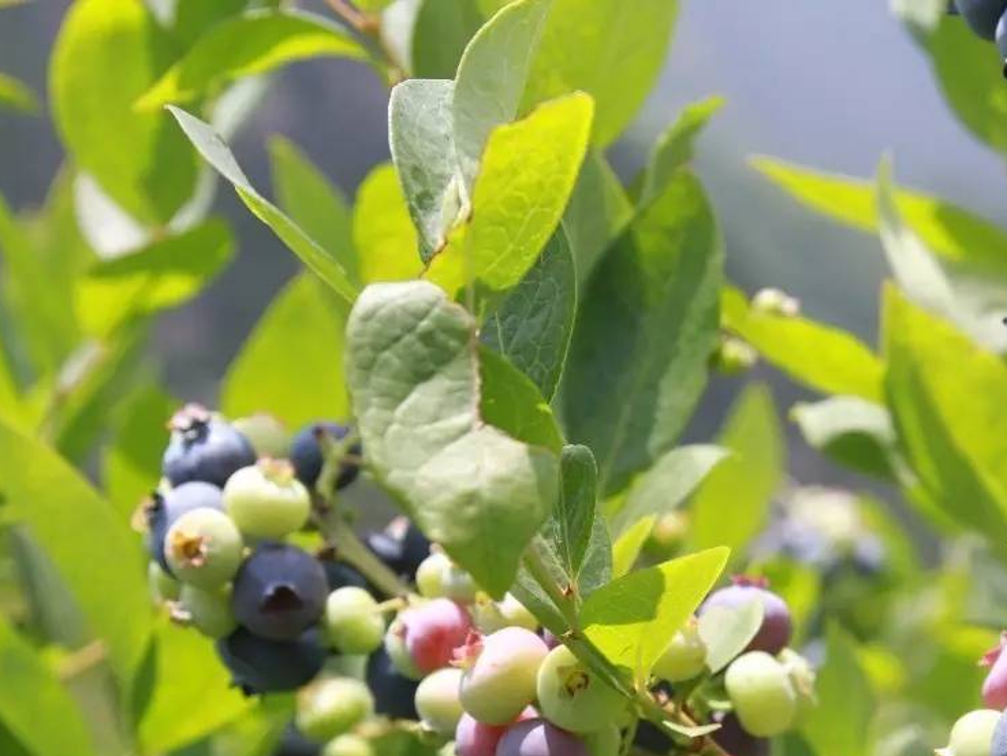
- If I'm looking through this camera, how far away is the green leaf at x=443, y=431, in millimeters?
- ~261 millimeters.
